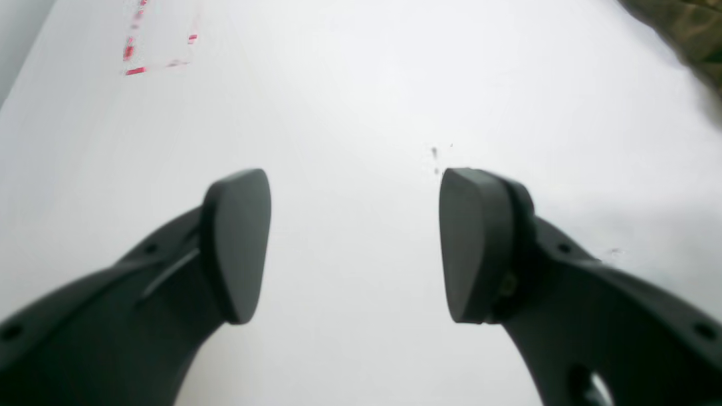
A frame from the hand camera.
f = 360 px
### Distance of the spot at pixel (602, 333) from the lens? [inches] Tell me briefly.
The camera is 2.5 in from the spot at pixel (602, 333).

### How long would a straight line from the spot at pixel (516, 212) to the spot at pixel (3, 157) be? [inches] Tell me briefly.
Just about 18.8 in.

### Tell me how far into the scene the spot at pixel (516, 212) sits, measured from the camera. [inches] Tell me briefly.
Roughly 3.1 in.

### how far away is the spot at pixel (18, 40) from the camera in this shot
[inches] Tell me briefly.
Roughly 19.6 in from the viewpoint.

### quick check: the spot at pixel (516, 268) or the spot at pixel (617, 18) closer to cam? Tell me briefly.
It looks like the spot at pixel (516, 268) is nearer.

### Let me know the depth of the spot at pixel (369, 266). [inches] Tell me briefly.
Roughly 9.2 in.

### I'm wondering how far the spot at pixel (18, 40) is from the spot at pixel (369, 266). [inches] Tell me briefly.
About 23.7 in.

